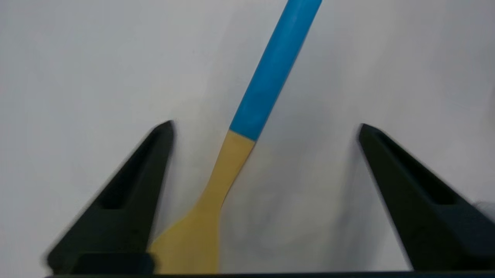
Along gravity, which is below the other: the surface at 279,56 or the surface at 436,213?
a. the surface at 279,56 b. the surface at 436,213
a. the surface at 279,56
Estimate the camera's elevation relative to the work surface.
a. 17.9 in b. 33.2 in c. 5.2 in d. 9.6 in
c. 5.2 in
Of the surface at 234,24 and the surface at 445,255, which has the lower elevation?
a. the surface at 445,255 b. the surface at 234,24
b. the surface at 234,24
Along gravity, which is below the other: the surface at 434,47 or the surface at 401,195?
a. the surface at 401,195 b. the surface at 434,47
b. the surface at 434,47
